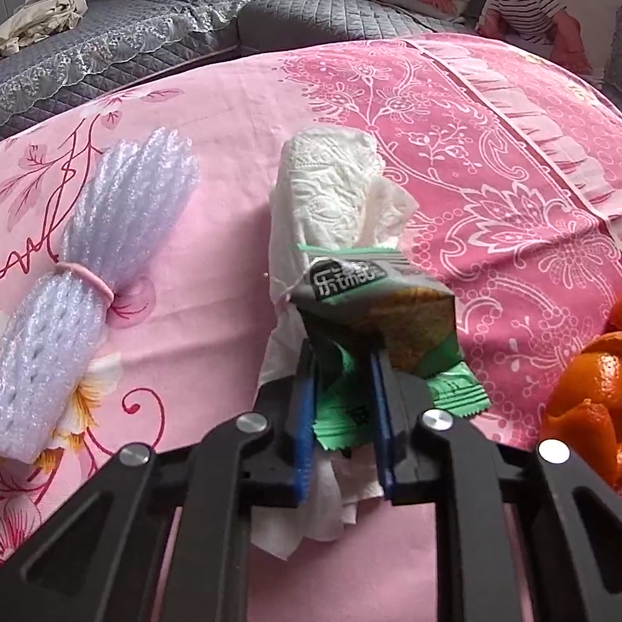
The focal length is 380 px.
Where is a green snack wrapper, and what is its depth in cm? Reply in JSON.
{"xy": [356, 294], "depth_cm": 10.4}
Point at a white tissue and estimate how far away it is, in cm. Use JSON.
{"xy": [331, 196], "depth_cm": 15.1}
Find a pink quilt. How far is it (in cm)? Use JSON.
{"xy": [549, 207], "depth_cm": 19.6}
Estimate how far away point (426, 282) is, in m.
0.111
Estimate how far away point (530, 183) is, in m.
0.206
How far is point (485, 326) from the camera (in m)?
0.150
